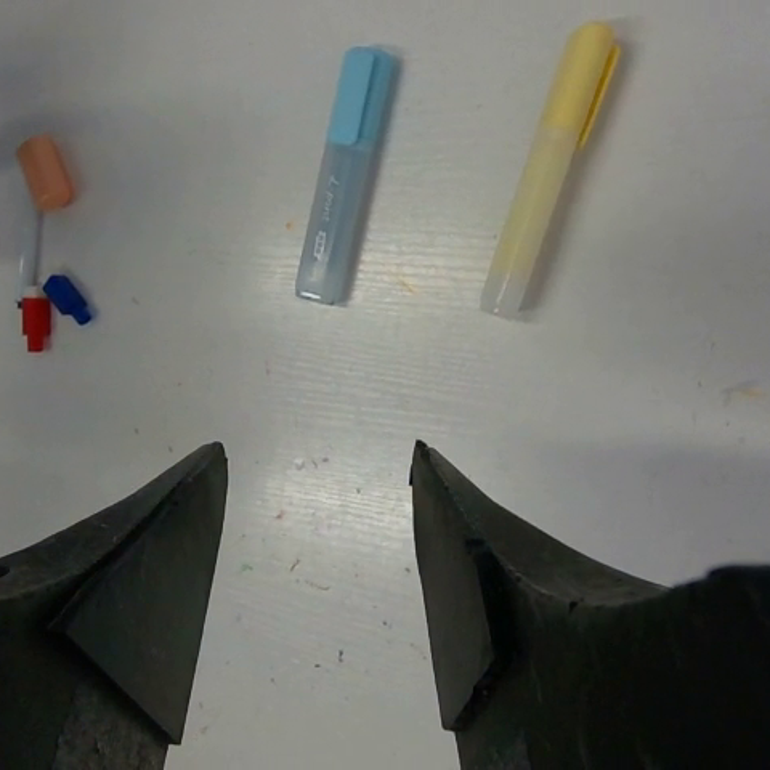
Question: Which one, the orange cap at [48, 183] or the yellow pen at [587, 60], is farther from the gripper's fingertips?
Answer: the orange cap

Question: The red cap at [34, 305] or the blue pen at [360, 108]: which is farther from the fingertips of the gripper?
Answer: the red cap

